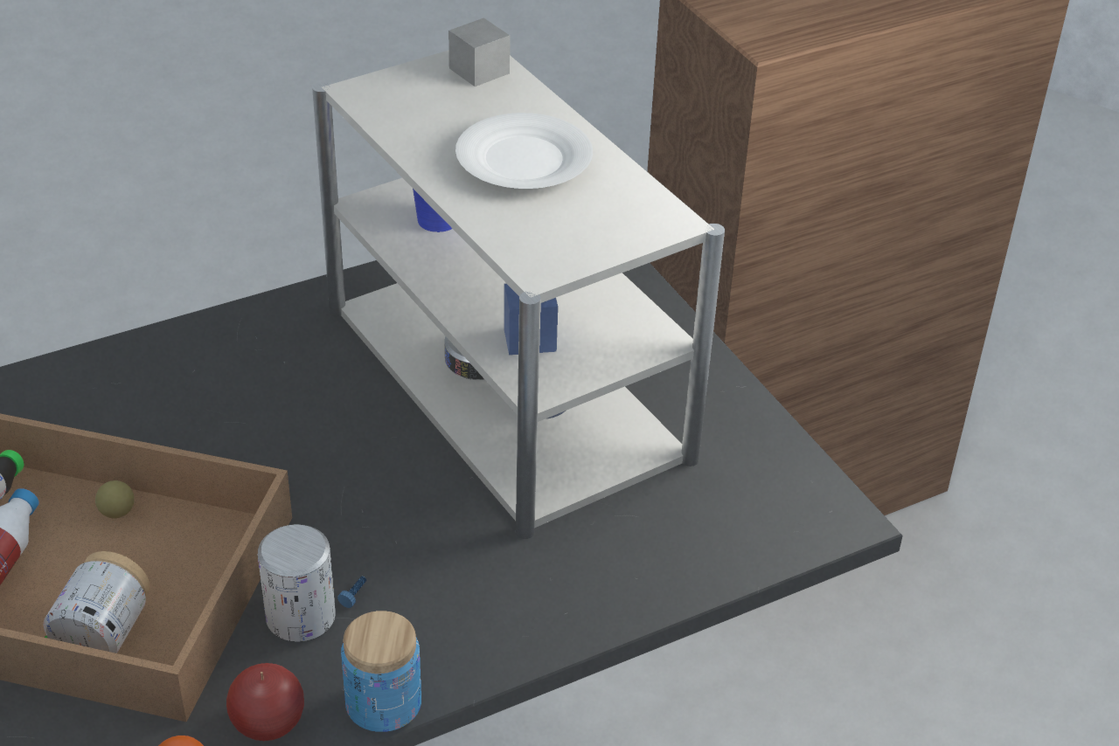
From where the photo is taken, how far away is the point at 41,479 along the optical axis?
1.975 m

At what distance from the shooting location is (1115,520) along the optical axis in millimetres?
3136

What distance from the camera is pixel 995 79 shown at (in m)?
2.540

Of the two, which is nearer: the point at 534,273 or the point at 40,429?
the point at 534,273

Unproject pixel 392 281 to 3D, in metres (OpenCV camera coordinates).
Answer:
(-0.224, -0.123, 2.283)

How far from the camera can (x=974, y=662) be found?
9.413 feet

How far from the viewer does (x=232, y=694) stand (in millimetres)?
1676

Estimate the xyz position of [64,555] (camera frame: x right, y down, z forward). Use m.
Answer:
(-0.550, 0.202, 1.886)

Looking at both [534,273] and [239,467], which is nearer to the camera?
[534,273]

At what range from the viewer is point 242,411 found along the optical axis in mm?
2077

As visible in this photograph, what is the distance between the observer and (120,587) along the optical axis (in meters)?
1.757

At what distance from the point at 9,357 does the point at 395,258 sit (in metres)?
1.641

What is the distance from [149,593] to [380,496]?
28.7 cm

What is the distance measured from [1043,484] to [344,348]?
159.0 centimetres

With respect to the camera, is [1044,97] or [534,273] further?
[1044,97]

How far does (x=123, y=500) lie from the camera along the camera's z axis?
1908 mm

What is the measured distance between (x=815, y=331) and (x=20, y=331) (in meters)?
1.686
